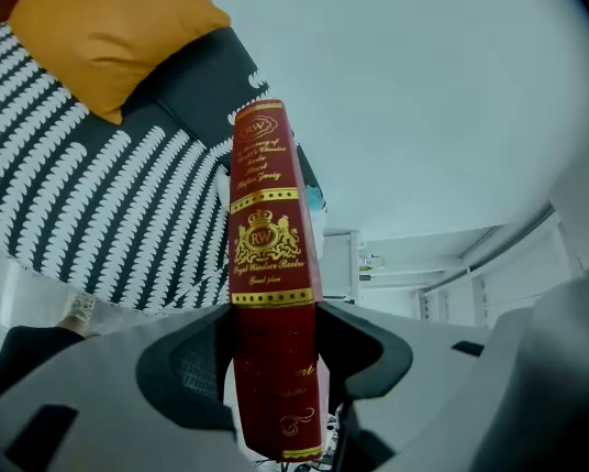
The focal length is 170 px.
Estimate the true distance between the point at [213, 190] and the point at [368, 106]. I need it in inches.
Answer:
That's roughly 22.8 in.
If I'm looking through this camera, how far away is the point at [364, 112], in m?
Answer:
I'd estimate 0.436 m.
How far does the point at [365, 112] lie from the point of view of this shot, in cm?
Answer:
Maybe 43.7 cm.
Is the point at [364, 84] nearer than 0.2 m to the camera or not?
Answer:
nope
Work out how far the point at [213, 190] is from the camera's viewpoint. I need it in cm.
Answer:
Roughly 51.1 cm from the viewpoint.
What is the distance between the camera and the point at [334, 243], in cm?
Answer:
The camera is 125.4 cm from the point at [334, 243].
